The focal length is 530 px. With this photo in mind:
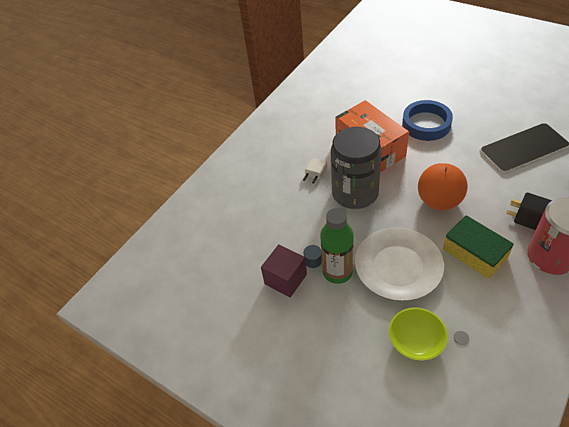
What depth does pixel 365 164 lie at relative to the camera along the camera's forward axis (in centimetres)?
87.0

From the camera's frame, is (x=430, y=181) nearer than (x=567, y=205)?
No

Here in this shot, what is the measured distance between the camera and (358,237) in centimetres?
91.8

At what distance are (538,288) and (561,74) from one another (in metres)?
0.568

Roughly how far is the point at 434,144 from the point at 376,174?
0.212 metres

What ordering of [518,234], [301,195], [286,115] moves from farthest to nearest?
[286,115], [301,195], [518,234]

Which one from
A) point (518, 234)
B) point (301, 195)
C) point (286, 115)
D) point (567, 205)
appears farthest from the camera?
point (286, 115)

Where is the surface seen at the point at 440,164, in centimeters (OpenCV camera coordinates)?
(27.1, -8.6, 91.3)

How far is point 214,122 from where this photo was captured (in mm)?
2312

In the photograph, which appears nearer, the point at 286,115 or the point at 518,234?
the point at 518,234

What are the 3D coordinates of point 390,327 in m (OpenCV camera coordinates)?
(0.157, 0.169, 0.778)

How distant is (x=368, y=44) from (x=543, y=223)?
2.224ft

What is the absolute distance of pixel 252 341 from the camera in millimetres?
810

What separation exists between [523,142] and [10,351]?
1.609 meters

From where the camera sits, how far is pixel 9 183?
7.170 ft

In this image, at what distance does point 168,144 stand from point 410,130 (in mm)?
1414

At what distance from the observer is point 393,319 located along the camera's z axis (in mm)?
786

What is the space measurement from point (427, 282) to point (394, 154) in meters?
0.275

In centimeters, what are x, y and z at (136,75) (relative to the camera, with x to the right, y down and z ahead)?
(-72.9, -68.3, 259.4)

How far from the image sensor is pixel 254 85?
2.239 metres

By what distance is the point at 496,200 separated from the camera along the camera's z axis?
0.942 m

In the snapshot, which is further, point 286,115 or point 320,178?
point 286,115

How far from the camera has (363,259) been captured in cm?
87.4
